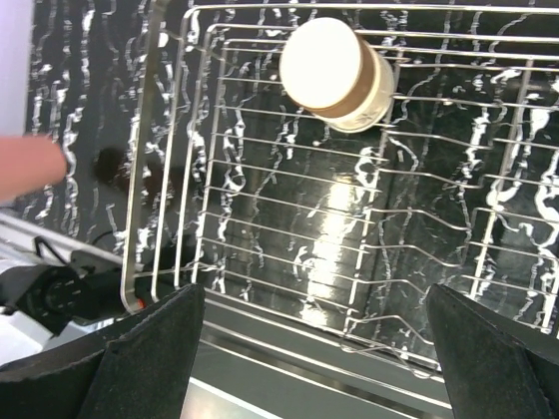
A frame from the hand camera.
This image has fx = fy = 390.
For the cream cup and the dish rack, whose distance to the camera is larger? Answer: It's the dish rack.
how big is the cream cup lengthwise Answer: Maybe 4.2 inches.
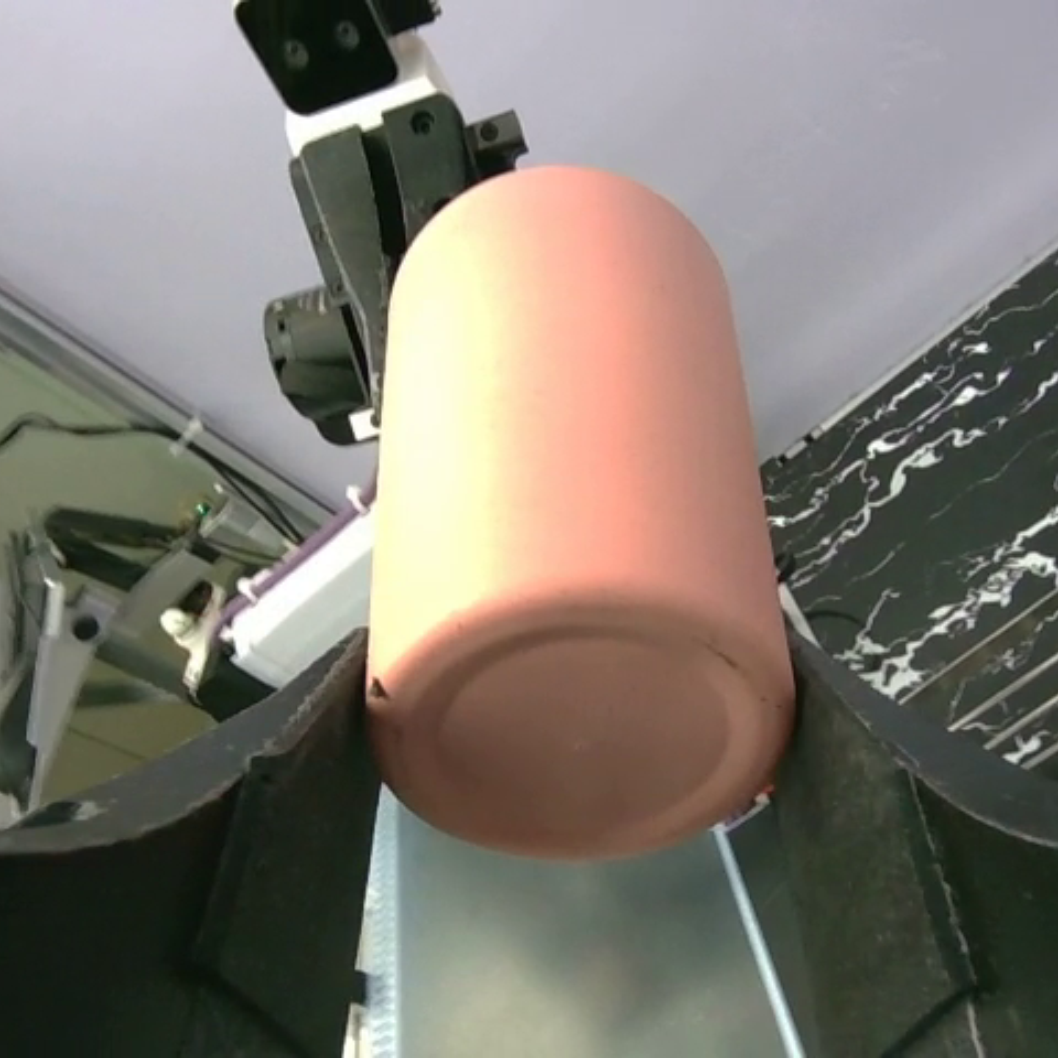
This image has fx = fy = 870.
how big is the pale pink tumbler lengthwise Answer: Maybe 5.1 inches.
